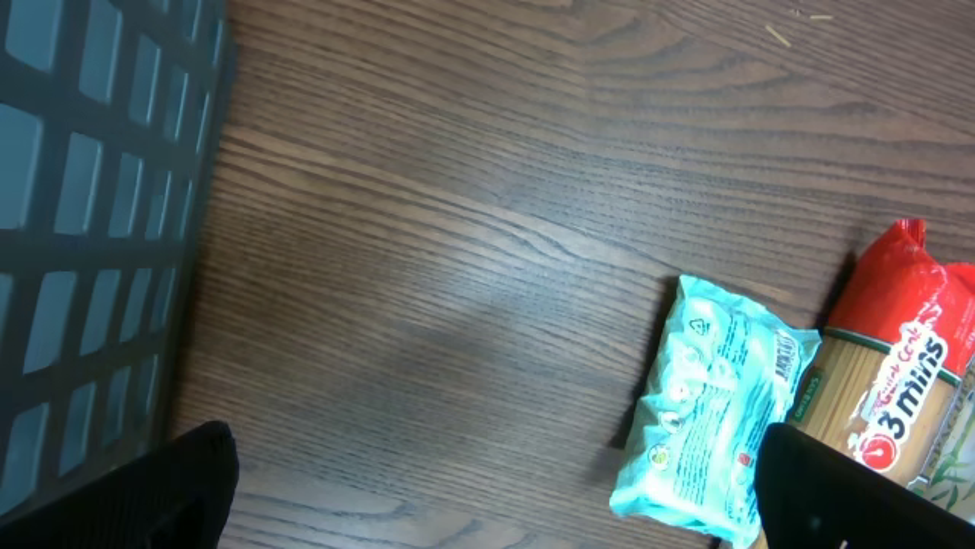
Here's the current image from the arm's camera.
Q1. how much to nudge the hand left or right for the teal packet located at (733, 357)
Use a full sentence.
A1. The left/right gap between the gripper fingers and the teal packet located at (733, 357) measures 0.123 meters right.

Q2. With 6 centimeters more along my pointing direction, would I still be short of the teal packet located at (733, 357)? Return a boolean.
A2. true

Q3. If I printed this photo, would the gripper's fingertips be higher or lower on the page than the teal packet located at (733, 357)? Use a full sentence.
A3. The gripper's fingertips are lower in the photo.

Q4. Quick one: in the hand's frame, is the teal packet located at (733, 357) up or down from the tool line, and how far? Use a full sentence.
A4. The gripper's vertical error to the teal packet located at (733, 357), expressed in its own frame, is 0.074 meters down.

